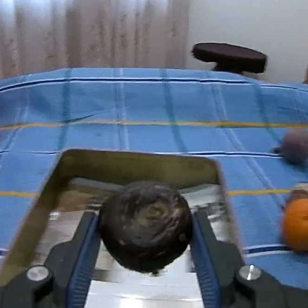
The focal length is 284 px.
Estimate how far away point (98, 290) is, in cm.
18.1
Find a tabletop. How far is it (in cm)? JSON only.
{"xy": [106, 109], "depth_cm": 41.7}
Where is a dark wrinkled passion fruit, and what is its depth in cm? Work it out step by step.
Position in the image: (145, 230)
Edges: (110, 254), (182, 195)
Size in the image = √((182 − 110)² + (254 − 195)²) = 93 px
Real size ≈ 3.8 cm
Distance = focal length × real size / size in the image = 284 × 3.8 / 93 = 11.6 cm
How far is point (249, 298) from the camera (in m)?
0.069
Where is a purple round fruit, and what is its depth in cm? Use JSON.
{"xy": [297, 145], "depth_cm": 32.2}
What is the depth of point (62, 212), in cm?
24.9
